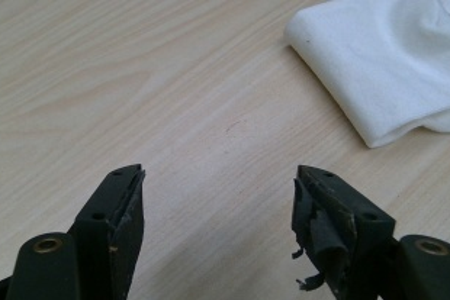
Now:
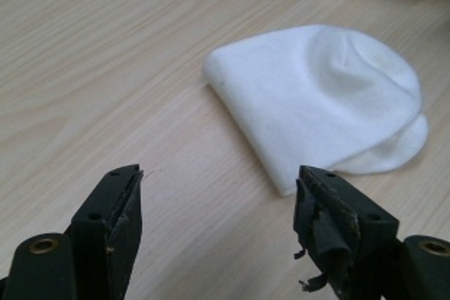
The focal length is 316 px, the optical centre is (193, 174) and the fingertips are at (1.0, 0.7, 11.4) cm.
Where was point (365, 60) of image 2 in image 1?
out of view
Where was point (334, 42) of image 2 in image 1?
[424, 4]
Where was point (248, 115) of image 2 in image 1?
[337, 69]
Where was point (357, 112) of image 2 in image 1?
[447, 71]
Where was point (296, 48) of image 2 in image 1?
[381, 11]
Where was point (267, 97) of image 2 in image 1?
[355, 54]
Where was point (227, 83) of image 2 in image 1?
[313, 40]
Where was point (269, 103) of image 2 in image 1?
[357, 59]
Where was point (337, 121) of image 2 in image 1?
[425, 79]
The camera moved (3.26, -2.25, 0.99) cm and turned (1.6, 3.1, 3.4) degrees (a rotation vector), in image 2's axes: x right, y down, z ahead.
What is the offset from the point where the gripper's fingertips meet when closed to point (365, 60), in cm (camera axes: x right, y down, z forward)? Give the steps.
Same point in image 1: out of view, so can't triangulate
Depth ≈ 15.4 cm
Right of the camera = (x - centre x) × depth / focal length = (365 - 193) × 15.4 / 316 = 8.4 cm
Down from the camera = (y - centre y) × depth / focal length = (60 - 174) × 15.4 / 316 = -5.6 cm
From the fingertips = (right, down, depth) - fingertips = (8.4, -5.6, 15.4) - (1.0, 0.7, 11.4) = (7.4, -6.3, 4.0) cm
Is that point where the fingertips would close? no
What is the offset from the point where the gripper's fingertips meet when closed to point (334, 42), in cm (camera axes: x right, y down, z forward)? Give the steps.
Same point in image 1: (424, 4)
Lens distortion: small
Corrected for the turn = (424, 4) rotated by (-1.6, -3.1, -3.4) degrees = (386, 9)
Parallax in x = 386 - 334 = 52 px
Pixels from centre = 386 - 193 = 193 px
Depth = (focal length × move right - pixels from centre × move ahead) / parallax = (316 × 3.26 - 193 × 0.99) / 52 = (1030.16 - 191.07) / 52 = 839.09 / 52 = 16.1 cm
Right of the camera = (x - centre x) × depth / focal length = (334 - 193) × 16.1 / 316 = 7.2 cm
Down from the camera = (y - centre y) × depth / focal length = (42 - 174) × 16.1 / 316 = -6.7 cm
From the fingertips = (right, down, depth) - fingertips = (7.2, -6.7, 16.1) - (1.0, 0.7, 11.4) = (6.2, -7.4, 4.7) cm
Is that point where the fingertips would close? no
